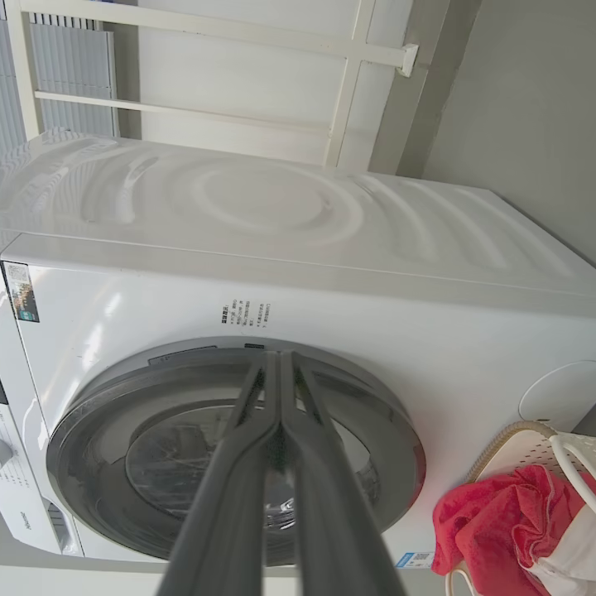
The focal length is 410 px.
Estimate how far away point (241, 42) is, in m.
1.103
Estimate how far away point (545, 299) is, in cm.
45.1
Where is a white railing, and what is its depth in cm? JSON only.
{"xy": [361, 52], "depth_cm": 109.6}
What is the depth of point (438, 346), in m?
0.454
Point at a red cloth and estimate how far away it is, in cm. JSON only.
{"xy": [504, 516], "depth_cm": 50.5}
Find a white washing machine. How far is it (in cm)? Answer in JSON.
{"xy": [118, 261], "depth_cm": 40.2}
